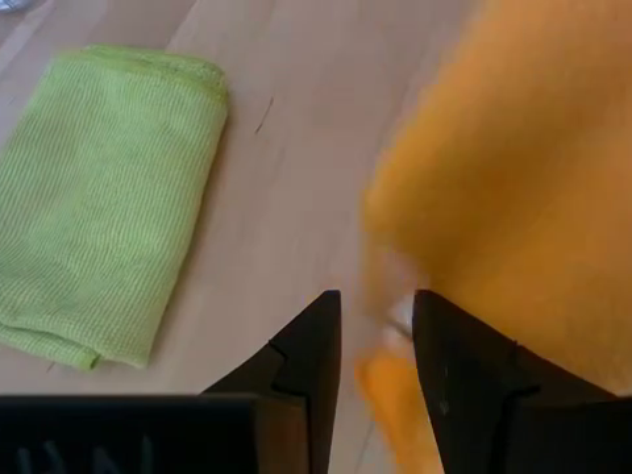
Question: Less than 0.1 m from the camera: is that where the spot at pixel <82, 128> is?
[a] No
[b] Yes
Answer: a

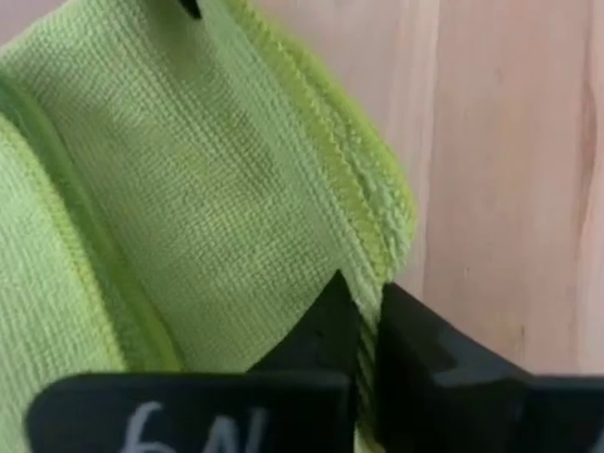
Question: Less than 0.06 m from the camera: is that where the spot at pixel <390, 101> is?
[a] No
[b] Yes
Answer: a

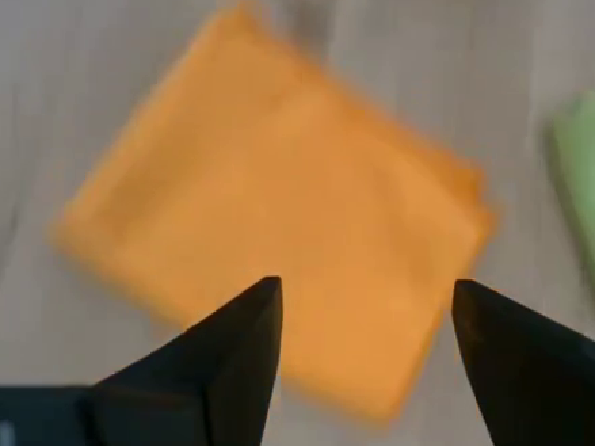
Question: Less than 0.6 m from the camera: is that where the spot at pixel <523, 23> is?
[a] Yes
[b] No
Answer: a

